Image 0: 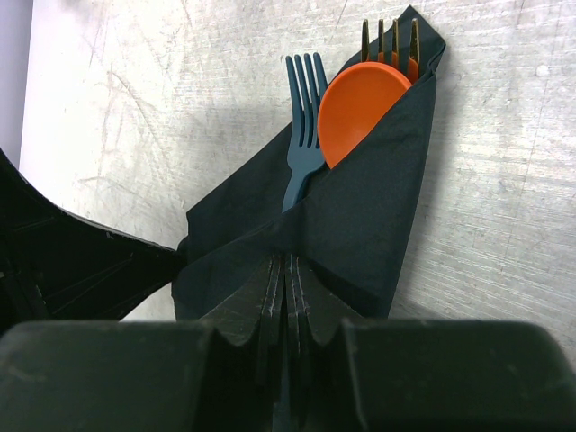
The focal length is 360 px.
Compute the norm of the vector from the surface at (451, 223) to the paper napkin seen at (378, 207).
2.4 centimetres

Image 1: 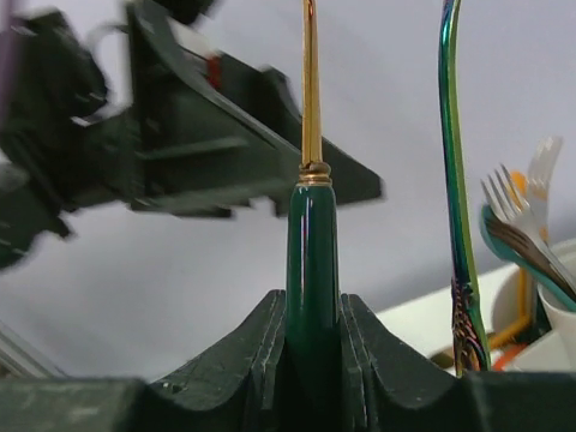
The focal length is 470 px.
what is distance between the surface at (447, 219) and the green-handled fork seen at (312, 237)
47.3 centimetres

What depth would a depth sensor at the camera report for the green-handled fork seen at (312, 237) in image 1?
10.3 centimetres

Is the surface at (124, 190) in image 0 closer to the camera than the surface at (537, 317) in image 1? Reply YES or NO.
YES

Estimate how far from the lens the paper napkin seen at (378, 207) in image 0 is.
12.5 centimetres

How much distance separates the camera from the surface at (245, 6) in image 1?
45.2 centimetres

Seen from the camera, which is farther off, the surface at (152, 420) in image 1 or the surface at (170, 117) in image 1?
The surface at (170, 117) in image 1

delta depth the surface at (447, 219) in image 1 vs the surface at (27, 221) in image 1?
25.1 centimetres

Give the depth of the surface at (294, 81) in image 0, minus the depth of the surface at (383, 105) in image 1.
-32.9 centimetres

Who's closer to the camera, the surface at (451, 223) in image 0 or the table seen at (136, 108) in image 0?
The surface at (451, 223) in image 0

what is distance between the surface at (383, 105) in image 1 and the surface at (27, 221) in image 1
33.9 centimetres

